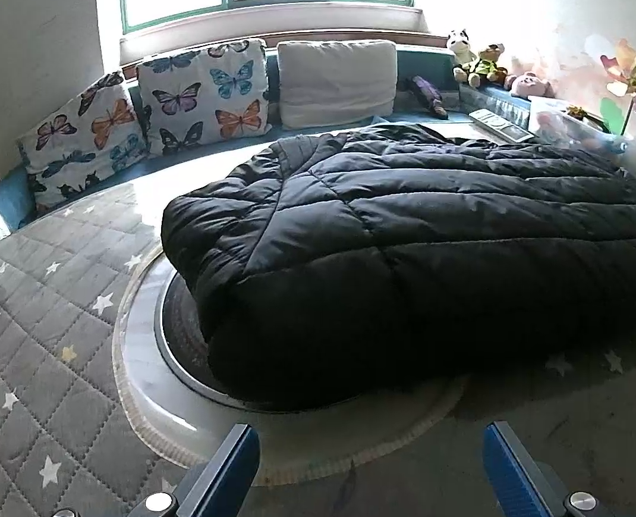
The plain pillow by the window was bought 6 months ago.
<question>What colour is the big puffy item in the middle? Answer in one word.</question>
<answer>Black</answer>
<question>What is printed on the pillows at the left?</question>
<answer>They are printed with butterflies in various colours.</answer>
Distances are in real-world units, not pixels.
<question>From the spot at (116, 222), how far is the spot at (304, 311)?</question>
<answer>Roughly 37.6 cm</answer>
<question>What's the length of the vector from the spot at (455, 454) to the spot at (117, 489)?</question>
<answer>Roughly 22.8 cm</answer>
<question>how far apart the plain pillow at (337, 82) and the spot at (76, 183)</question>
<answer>Roughly 131.5 cm</answer>
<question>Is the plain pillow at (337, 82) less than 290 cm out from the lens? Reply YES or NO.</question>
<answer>YES</answer>
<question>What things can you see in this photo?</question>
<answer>A black padded jacket or cover, several pillows, a few plush toys, a remote-like object, a clear plastic bin and a grey quilted cloth are in view.</answer>
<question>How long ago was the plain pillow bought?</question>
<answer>6 months ago</answer>
